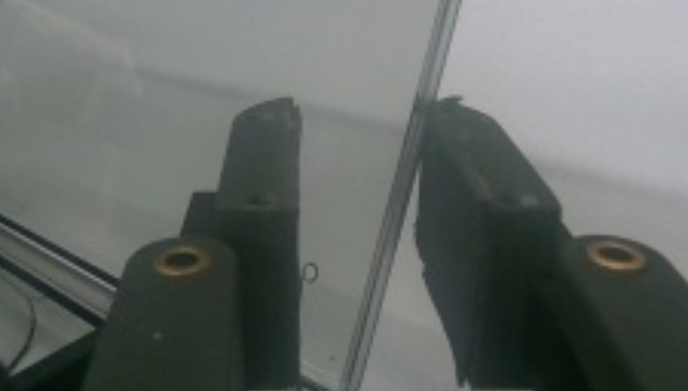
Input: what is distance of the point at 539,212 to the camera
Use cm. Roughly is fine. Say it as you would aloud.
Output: eight centimetres
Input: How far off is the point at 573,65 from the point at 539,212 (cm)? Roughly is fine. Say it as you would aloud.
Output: thirteen centimetres
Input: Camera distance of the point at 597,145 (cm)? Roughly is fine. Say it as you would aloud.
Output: seventeen centimetres
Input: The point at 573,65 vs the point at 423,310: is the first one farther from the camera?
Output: yes
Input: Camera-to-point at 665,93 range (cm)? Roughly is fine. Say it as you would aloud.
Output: seventeen centimetres
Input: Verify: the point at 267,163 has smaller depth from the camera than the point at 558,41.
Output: yes
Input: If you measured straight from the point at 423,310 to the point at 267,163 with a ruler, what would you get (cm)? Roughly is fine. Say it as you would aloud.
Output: nine centimetres
